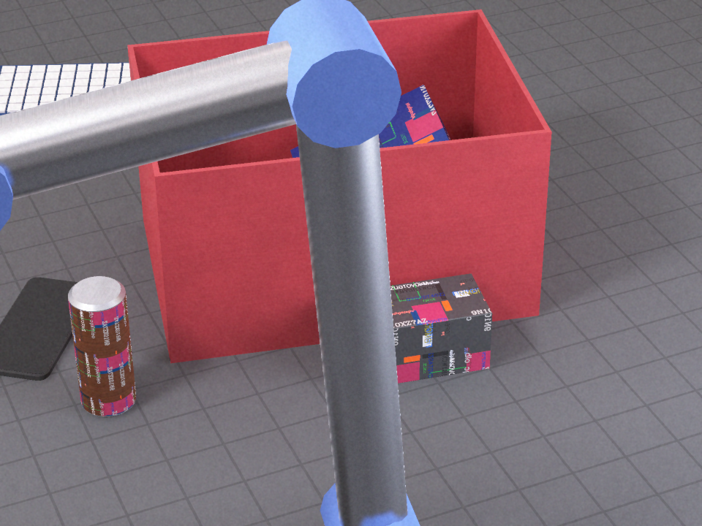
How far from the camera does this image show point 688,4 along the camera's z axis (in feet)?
7.77

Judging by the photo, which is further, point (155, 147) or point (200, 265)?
point (200, 265)

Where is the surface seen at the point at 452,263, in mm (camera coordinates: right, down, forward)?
(101, 0, 1741)

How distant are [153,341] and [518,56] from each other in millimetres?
723

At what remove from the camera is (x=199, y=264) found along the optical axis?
1680 millimetres

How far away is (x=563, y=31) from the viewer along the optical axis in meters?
2.31

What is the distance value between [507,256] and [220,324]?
0.29m

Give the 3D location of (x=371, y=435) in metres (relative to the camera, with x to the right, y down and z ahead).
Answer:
(0.015, 0.128, 1.303)

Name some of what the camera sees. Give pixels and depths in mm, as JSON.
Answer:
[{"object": "phone", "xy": [36, 329], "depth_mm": 1774}]

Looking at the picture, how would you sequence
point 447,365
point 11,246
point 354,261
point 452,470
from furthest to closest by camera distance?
point 11,246, point 447,365, point 452,470, point 354,261

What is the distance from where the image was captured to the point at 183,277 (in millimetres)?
1685

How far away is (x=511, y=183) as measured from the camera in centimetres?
170.0

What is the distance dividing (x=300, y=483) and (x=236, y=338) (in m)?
0.20

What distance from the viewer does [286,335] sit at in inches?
68.93

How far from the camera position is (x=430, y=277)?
1.75 m

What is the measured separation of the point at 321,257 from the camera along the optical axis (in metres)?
1.21

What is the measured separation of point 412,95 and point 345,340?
0.66m

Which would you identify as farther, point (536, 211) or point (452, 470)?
point (536, 211)
